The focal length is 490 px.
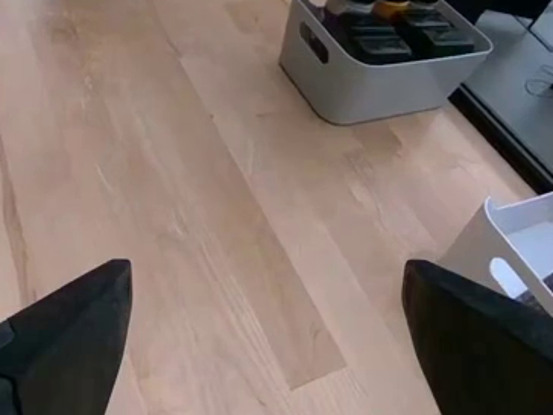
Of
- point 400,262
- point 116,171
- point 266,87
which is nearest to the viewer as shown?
point 116,171

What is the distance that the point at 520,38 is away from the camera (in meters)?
2.836

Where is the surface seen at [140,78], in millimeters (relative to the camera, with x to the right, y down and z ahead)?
(-137, -130, 479)

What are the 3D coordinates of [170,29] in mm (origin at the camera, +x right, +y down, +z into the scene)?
(-120, -202, 544)

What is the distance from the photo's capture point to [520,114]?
2322 millimetres

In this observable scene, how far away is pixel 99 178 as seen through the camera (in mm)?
391

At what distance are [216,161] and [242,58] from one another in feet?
0.543

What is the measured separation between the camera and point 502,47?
8.895 ft

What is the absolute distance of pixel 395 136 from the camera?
0.535m

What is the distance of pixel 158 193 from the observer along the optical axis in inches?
15.72

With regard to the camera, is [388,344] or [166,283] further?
[388,344]

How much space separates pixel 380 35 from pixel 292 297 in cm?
27.0

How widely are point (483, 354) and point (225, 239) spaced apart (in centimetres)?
31.7

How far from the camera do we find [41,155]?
38.8cm

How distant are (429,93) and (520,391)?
1.678 ft

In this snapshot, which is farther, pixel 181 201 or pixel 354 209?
pixel 354 209

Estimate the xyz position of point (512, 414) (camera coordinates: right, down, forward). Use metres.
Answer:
(0.034, 0.030, 0.077)

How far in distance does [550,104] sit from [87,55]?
250.7cm

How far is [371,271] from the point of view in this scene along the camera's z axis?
0.415 metres

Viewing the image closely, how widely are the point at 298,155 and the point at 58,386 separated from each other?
0.419 meters

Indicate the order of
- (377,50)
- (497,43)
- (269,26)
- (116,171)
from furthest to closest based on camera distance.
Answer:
1. (497,43)
2. (269,26)
3. (377,50)
4. (116,171)

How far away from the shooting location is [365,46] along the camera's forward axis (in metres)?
0.462
